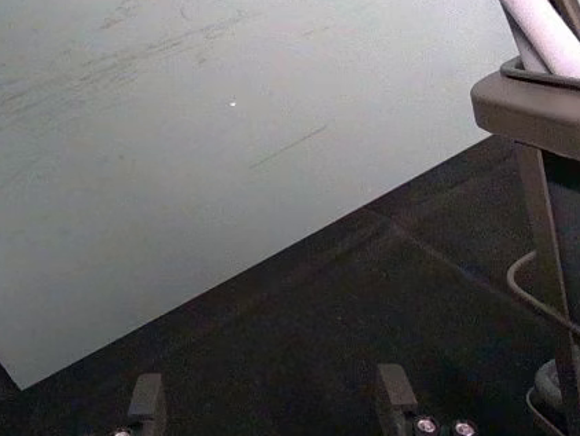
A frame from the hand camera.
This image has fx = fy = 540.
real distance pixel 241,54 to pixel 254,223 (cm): 23.5
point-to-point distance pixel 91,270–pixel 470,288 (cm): 51.0
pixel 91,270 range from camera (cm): 69.6
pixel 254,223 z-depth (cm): 76.6
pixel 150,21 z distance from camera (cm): 60.9
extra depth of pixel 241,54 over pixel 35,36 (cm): 10.0
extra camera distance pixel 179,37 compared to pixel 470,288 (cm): 28.4
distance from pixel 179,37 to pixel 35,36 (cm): 16.3
